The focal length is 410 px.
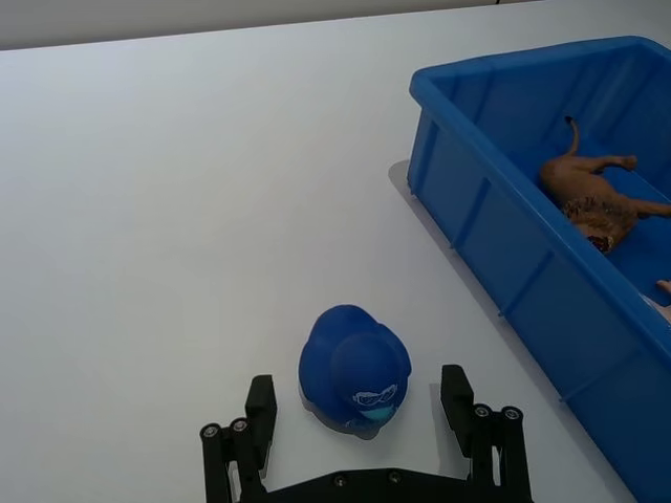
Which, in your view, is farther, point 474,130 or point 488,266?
point 488,266

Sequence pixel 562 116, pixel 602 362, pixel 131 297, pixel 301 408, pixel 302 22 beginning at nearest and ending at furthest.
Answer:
1. pixel 602 362
2. pixel 301 408
3. pixel 131 297
4. pixel 562 116
5. pixel 302 22

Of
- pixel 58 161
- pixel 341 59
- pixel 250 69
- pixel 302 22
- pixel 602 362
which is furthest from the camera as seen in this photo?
pixel 302 22

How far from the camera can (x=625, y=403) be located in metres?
0.152

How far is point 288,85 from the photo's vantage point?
0.330 metres

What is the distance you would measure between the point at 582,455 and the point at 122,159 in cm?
29.5

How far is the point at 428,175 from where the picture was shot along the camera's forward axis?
0.238 metres

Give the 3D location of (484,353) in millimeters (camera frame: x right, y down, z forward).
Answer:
(71, 52, 199)

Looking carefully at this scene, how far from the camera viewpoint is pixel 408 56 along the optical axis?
375 mm

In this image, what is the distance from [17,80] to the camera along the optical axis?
30.3cm

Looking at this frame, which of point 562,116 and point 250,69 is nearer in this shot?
point 562,116

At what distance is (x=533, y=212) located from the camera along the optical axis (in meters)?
0.160

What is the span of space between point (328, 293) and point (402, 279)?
41mm

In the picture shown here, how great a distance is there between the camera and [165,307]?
20.2cm

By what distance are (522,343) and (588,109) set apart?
0.188 m

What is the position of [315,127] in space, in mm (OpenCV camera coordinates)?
(-16, -86, 300)

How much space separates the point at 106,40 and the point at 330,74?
20.6cm

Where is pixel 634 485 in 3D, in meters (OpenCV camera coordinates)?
(0.117, 0.094, 0.161)

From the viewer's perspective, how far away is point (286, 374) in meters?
0.186

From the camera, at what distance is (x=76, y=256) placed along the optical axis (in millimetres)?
216

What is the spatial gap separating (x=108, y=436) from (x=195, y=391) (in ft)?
0.119

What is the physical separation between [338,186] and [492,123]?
0.103 metres
